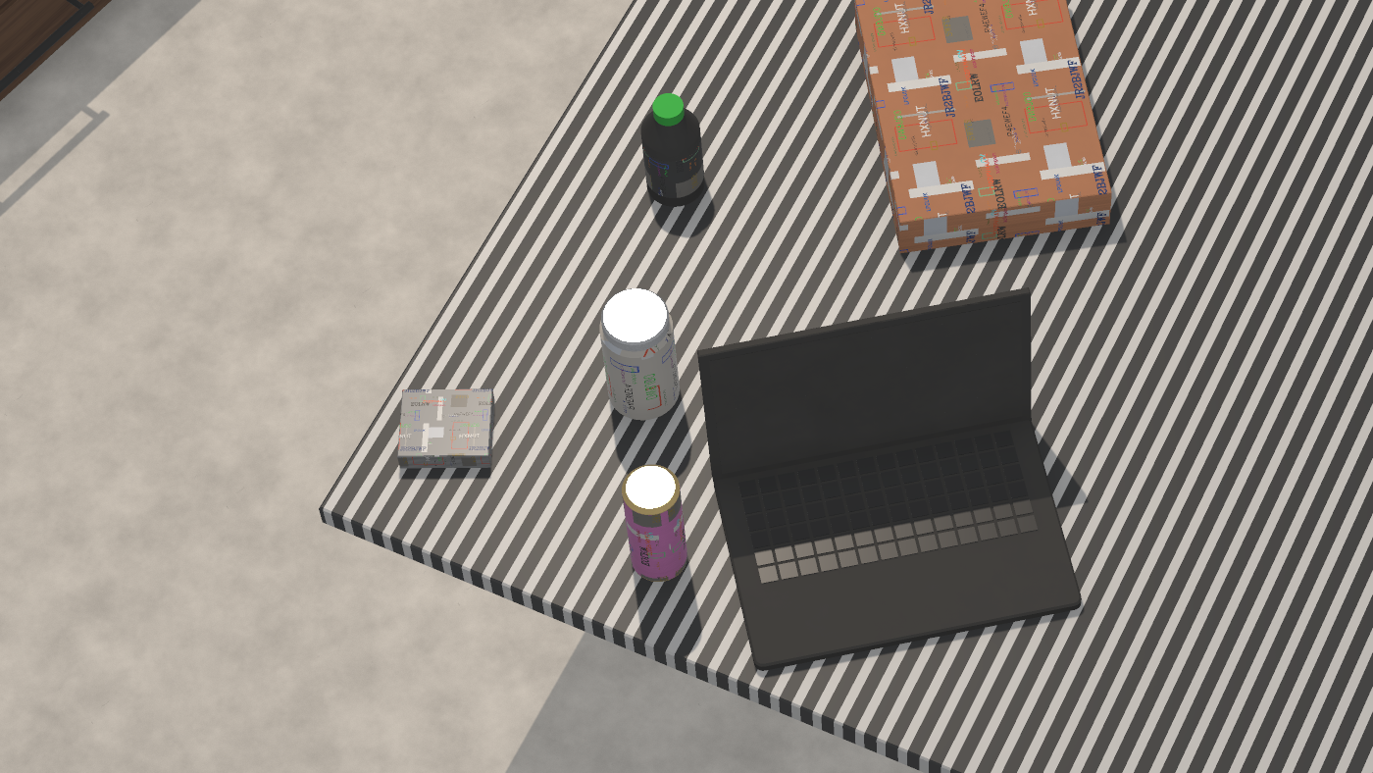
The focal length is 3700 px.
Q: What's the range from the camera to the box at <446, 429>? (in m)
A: 3.53 meters
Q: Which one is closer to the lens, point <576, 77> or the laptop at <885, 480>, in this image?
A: The laptop at <885, 480>
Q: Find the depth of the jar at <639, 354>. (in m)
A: 3.45 meters
